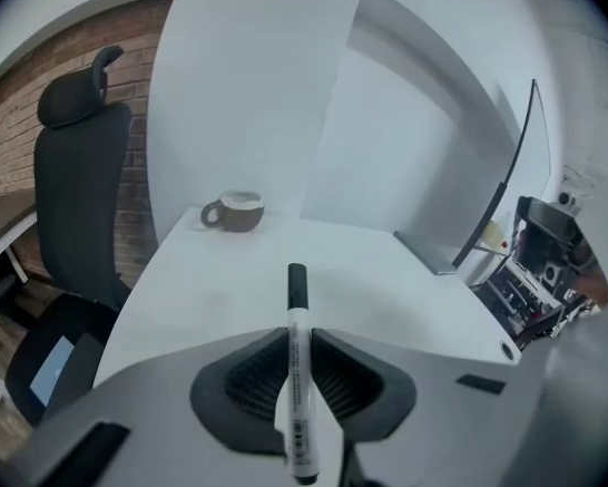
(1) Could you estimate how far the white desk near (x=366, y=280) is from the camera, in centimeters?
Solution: 32.1 centimeters
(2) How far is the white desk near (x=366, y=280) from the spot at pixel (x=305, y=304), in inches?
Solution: 9.4 inches
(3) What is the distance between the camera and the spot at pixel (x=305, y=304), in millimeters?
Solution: 119 millimeters
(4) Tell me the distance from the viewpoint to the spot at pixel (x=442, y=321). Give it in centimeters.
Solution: 26.6 centimeters
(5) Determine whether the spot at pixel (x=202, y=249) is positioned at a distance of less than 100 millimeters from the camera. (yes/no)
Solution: no
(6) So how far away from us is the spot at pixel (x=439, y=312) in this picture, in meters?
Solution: 0.287 meters
